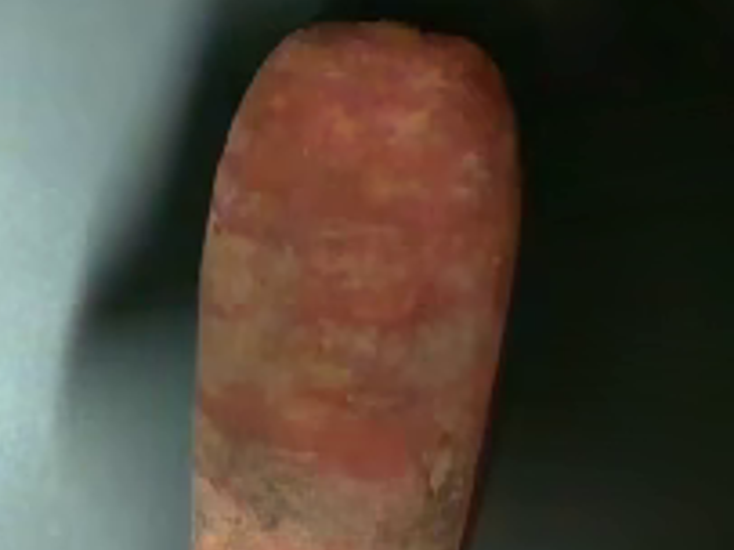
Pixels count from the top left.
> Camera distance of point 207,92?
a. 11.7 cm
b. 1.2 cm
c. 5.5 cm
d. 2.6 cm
a.
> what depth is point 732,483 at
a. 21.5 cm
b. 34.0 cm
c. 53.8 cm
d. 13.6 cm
d.
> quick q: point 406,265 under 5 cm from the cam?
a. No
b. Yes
a.
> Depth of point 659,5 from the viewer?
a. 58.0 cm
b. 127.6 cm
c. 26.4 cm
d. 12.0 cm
d.
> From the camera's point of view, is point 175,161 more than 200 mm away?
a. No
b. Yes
a.
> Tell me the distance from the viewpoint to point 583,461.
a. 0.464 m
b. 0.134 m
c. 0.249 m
b.
